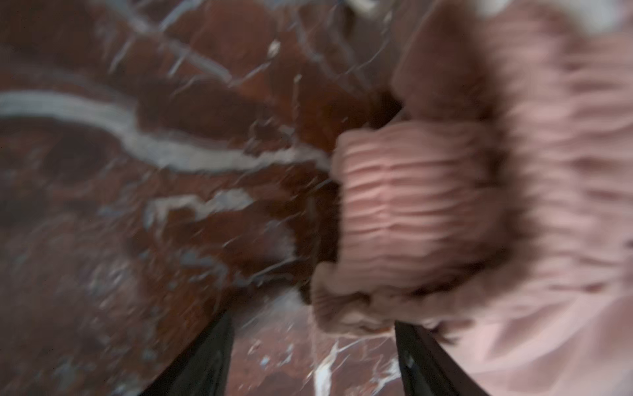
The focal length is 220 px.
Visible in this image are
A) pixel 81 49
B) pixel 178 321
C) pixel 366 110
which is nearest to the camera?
pixel 81 49

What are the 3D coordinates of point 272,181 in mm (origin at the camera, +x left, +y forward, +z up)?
(18, 95, 6)

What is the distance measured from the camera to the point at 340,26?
0.096m

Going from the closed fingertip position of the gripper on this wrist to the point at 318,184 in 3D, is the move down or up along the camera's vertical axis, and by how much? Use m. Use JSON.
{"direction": "up", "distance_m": 0.056}

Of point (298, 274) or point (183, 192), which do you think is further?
point (298, 274)

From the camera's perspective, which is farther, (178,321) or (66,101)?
(178,321)

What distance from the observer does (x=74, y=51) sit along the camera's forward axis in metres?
0.064

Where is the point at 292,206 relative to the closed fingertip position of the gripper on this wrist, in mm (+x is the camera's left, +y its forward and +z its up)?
(9, 7, 47)

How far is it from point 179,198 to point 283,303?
64 mm

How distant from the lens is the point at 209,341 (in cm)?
7.6

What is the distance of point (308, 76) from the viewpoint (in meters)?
0.094

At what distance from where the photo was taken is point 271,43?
8.6 centimetres

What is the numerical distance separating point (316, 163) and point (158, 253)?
7.0 cm

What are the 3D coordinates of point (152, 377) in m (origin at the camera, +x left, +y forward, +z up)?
(0.065, 0.088, -0.067)

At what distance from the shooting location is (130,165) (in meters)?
0.074

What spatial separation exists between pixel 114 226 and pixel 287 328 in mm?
83

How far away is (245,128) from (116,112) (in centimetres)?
3.9

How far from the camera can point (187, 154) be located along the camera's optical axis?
8.0 cm

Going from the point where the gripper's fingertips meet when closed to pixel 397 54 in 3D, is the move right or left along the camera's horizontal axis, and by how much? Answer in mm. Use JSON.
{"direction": "right", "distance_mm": 42}

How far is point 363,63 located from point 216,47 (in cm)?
6.4

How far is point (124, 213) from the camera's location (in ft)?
0.247

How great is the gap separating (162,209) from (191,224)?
1.1 centimetres

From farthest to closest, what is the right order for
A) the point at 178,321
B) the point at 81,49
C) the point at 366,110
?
the point at 366,110
the point at 178,321
the point at 81,49

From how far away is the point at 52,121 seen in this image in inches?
2.54

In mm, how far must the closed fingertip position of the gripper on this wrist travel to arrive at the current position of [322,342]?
37

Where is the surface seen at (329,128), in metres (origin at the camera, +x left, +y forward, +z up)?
(-0.007, 0.102, 0.029)

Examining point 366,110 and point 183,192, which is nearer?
point 183,192
